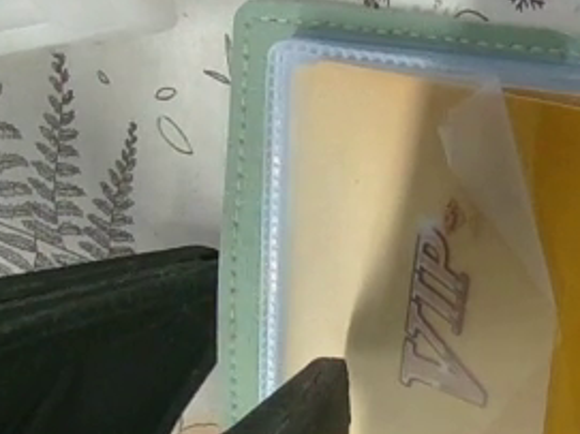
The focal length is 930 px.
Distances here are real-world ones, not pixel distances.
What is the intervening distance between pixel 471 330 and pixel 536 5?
0.052m

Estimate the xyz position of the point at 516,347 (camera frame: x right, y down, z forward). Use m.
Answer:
(0.036, 0.020, 0.142)

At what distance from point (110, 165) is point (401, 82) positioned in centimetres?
7.8

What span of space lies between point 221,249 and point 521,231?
6.0 cm

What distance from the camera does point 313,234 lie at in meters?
0.160

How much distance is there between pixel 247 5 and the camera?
0.173 metres

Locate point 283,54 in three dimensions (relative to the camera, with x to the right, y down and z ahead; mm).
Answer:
(0, -28, 162)

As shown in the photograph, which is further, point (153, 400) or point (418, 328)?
point (153, 400)

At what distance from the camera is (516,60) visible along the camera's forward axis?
0.466 ft

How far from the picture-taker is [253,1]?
172 mm

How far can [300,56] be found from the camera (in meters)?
0.160

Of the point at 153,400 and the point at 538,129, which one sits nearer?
the point at 538,129

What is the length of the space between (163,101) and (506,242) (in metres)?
0.080

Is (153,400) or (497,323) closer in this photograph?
(497,323)

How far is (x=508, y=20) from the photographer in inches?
5.72

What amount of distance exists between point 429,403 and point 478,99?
0.170ft

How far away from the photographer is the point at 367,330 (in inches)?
6.20

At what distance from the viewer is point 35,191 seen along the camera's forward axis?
0.215 metres

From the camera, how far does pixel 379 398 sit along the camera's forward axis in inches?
6.25

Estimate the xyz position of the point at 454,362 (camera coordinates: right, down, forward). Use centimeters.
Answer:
(2.7, 2.4, 14.9)

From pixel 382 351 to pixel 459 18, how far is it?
5.7 cm
